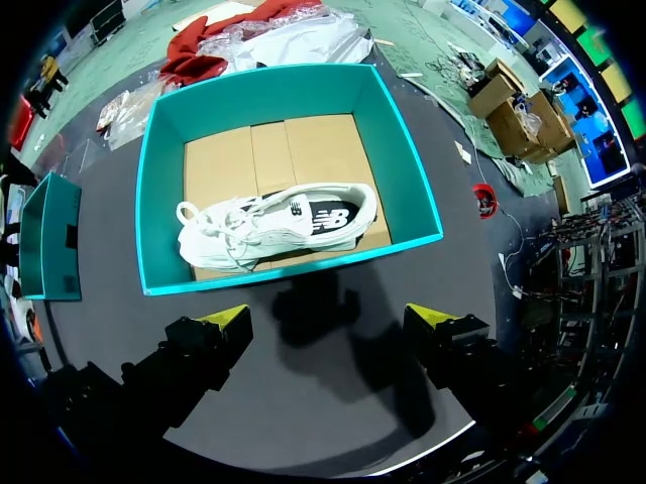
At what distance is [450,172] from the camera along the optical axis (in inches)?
16.86

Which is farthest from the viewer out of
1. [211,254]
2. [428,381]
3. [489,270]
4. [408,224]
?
[489,270]

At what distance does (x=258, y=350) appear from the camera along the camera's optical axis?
0.31 metres

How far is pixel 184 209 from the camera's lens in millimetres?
317

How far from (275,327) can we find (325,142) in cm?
34.0

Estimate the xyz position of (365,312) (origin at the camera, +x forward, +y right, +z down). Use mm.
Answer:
(346, 70, 136)

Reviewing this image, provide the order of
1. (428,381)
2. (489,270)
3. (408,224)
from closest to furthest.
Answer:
(408,224)
(428,381)
(489,270)

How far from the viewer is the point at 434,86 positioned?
1.53 m

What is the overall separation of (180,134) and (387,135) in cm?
37.3

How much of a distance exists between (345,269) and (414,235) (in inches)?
5.00

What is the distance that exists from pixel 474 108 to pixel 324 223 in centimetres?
233.0

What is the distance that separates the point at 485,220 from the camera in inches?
53.10

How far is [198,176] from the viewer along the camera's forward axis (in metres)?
0.33

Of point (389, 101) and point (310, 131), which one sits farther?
point (310, 131)

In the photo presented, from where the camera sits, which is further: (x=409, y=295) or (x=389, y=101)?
(x=409, y=295)

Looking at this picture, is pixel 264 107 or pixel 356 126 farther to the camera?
pixel 356 126

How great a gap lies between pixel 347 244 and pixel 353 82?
28.5 centimetres

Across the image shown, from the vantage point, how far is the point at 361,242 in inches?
14.19

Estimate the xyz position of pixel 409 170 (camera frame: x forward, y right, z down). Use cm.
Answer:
(26.9, 11.5, -8.5)

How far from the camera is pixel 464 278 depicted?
38.8 centimetres

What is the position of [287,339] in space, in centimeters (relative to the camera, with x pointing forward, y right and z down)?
(31.9, -6.3, 17.6)

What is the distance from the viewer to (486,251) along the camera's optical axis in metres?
0.41

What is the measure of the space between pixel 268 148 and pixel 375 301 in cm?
33.4
